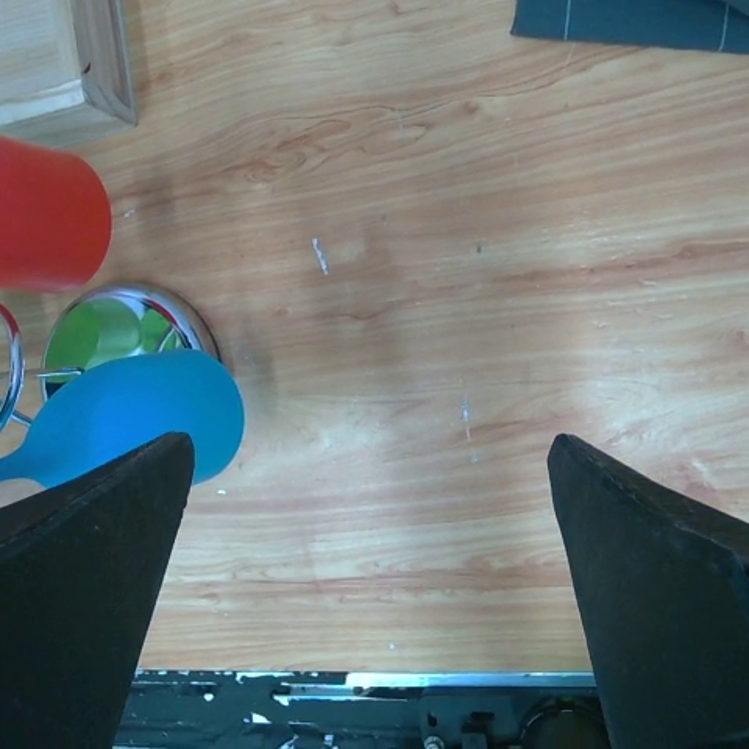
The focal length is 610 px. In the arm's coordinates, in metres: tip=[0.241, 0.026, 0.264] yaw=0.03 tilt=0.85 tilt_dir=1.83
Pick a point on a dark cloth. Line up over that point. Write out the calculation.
Dark cloth: pixel (748, 27)
Going straight down, the gripper lands at: (484, 382)
Offset right in the picture ≈ 0.146 m
Offset up in the picture ≈ 0.201 m
Picture right, in the arm's axes = (cos(yaw), sin(yaw)) = (cos(0.03), sin(0.03)) = (1.000, 0.030)
Picture up, in the arm's axes = (-sin(yaw), cos(yaw)) = (-0.030, 1.000)
Move = offset right · picture right + offset up · picture up = 0.146 · (1.000, 0.030) + 0.201 · (-0.030, 1.000) = (0.140, 0.205) m
Goal = tip + move = (0.241, 0.026) + (0.140, 0.205) = (0.381, 0.231) m
Distance to move = √(0.140² + 0.205²) = 0.248 m
Lined up before the move (within 0.02 m)? 0.248 ≥ 0.02, so no
